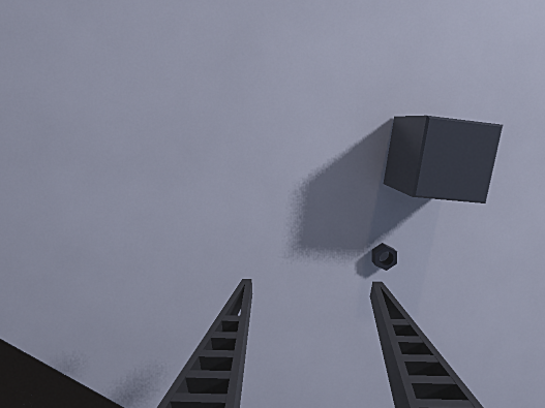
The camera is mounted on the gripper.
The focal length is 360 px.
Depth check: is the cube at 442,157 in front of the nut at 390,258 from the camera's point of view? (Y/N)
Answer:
Y
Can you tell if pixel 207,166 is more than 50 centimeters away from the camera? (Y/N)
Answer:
N
